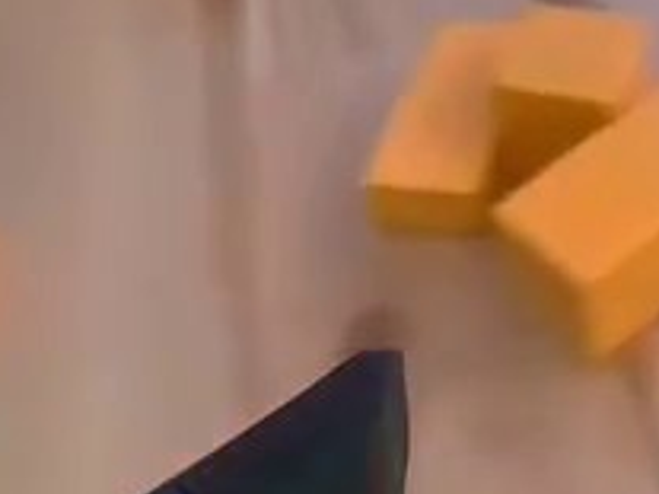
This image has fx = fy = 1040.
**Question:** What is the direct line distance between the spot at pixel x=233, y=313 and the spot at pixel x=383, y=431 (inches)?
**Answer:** It comes to 6.4 in.

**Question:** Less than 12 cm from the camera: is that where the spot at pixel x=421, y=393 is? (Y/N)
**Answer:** N

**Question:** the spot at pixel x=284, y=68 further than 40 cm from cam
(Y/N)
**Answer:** N

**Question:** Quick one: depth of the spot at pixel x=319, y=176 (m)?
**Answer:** Roughly 0.277 m from the viewpoint.

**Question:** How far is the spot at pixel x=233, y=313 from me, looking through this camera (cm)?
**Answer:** The depth is 25.6 cm.

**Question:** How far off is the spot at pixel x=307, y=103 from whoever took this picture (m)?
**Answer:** Maybe 0.298 m.

